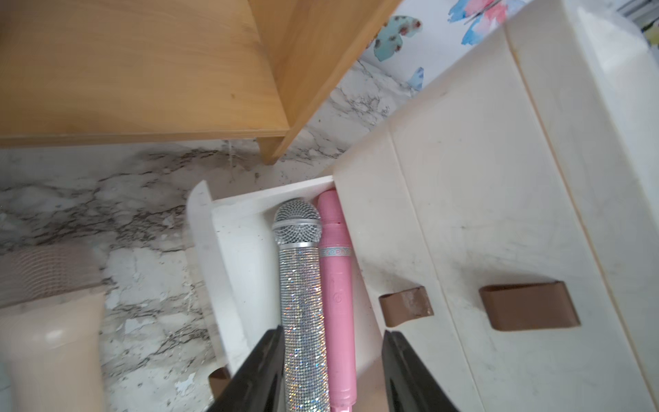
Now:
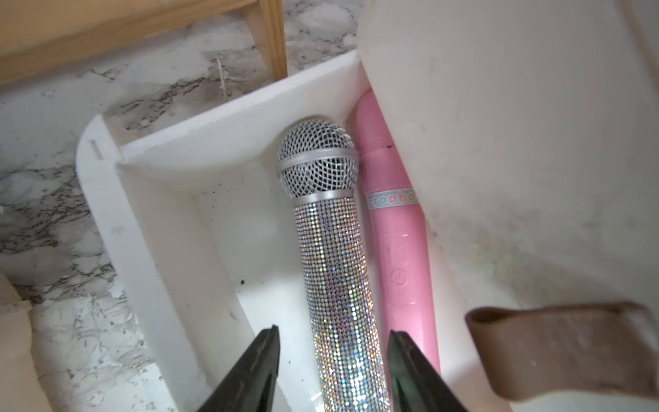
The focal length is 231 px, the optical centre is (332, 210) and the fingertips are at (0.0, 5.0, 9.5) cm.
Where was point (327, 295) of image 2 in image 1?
[298, 303]
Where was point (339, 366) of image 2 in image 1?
[300, 347]
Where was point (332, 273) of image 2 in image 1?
[302, 290]
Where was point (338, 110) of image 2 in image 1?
[312, 197]
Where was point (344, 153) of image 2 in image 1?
[317, 223]
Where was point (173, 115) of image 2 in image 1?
[190, 170]
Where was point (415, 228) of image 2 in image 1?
[347, 270]
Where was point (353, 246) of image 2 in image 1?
[315, 276]
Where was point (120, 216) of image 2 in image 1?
[209, 239]
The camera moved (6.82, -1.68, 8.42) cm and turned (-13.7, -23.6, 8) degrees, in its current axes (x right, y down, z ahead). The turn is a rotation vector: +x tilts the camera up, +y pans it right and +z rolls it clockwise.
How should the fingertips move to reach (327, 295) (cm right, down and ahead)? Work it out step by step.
Match in image 1: (298, 303)
Lens distortion: small
Without the rotation = (298, 303) rotated by (13.7, 23.6, -8) degrees = (403, 242)
Disparity in x = 403 − 327 = 76 px
Pixels from centre = 403 − 332 = 71 px
Depth = (focal length × move right − pixels from centre × move ahead) / disparity = (231 × 6.82 − 71 × 8.42) / 76 = (1575.42 − 597.82) / 76 = 977.6 / 76 = 12.9 cm
Right of the camera ≈ -0.3 cm
Down from the camera ≈ 4.4 cm
From the fingertips = (right, down, depth) − fingertips = (-0.3, 4.4, 12.9) − (0.0, 5.0, 9.5) = (-0.3, -0.6, 3.4) cm
Between the fingers? no
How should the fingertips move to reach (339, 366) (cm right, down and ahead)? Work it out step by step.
Match in image 1: (300, 347)
Lens distortion: small
Without the rotation = (300, 347) rotated by (13.7, 23.6, -8) degrees = (410, 280)
Disparity in y = 280 − 366 = -86 px
Pixels from centre = 280 − 210 = 70 px
Depth = (focal length × move down − pixels from centre × move ahead) / disparity = (231 × (-1.68) − 70 × 8.42) / (-86) = (-388.08 − 589.4) / (-86) = -977.48 / (-86) = 11.4 cm
Right of the camera ≈ 0.4 cm
Down from the camera ≈ 7.2 cm
From the fingertips = (right, down, depth) − fingertips = (0.4, 7.2, 11.4) − (0.0, 5.0, 9.5) = (0.4, 2.2, 1.9) cm
Between the fingers? no
